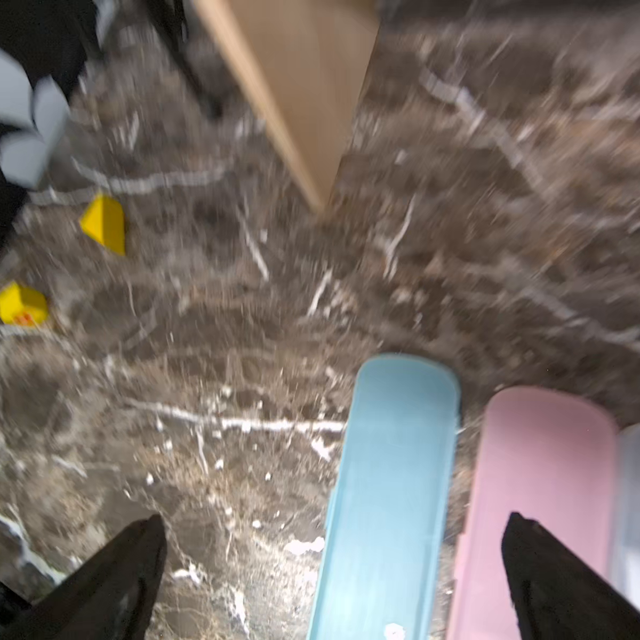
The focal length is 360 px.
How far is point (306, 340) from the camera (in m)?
0.311
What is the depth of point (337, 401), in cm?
29.2
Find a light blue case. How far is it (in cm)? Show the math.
Position in the image: (389, 498)
Opposite edges: (333, 493), (445, 511)
Size in the image = sqrt((445 - 333)^2 + (511 - 493)^2) = 113 px
Physical size ≈ 7.8 cm
Distance from the camera = focal length * physical size / size in the image = 360 * 7.8 / 113 = 24.8 cm
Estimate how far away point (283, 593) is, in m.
0.269
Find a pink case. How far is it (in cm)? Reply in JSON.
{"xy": [545, 458], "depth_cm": 23.3}
